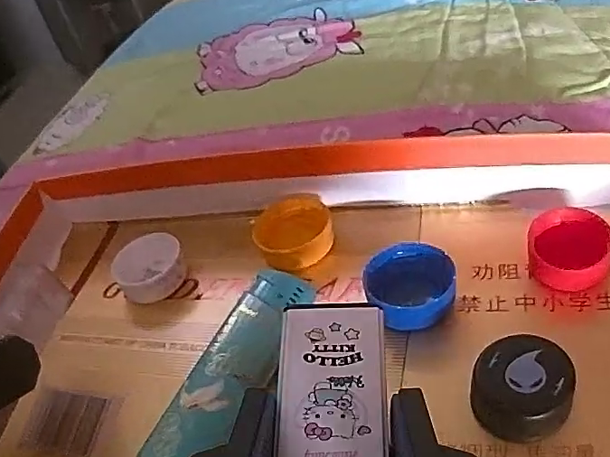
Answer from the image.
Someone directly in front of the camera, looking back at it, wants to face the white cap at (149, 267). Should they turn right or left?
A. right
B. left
A
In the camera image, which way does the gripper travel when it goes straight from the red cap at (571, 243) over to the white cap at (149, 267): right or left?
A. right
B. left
B
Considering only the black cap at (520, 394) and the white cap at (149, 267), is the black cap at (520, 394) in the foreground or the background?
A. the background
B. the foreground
B
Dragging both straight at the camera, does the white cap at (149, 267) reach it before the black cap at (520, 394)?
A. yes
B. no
B
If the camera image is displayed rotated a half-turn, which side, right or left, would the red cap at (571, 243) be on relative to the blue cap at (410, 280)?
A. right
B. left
B
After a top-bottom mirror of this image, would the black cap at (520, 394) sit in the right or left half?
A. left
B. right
B
